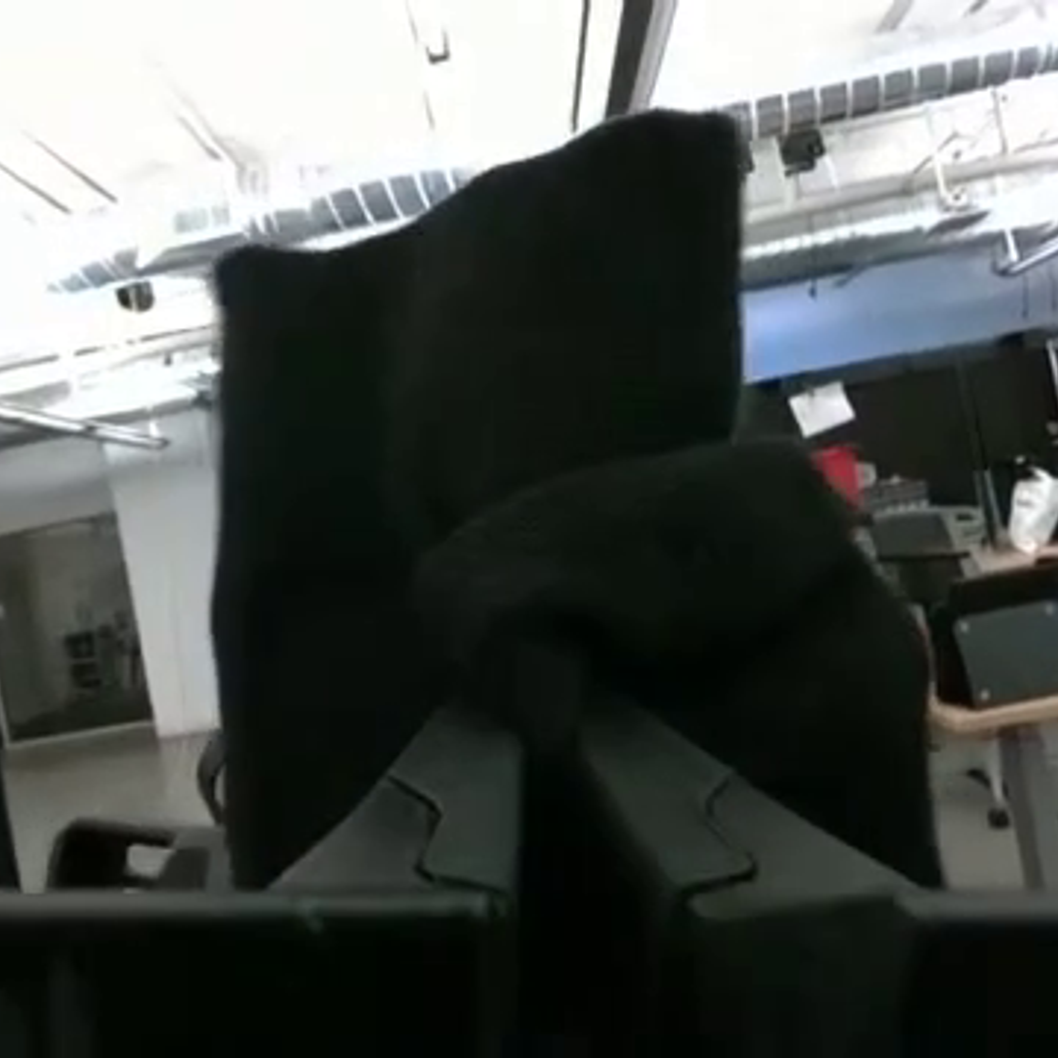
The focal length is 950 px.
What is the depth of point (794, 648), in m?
0.102
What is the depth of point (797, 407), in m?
4.893
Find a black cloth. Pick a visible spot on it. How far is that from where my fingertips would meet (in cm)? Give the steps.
Where the fingertips would meet: at (519, 696), depth ≈ 10.9 cm
Black cloth: at (498, 501), depth ≈ 11.2 cm
Ahead = object depth − fingertip depth = 11.2 − 10.9 = 0.3 cm
Right of the fingertips ≈ -0.2 cm
Down from the fingertips ≈ -2.3 cm
Total distance = √(ahead² + right² + down²) = √(0.3² + (-0.2)² + (-2.3)²) = 2.3 cm
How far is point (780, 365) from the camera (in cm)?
506.3
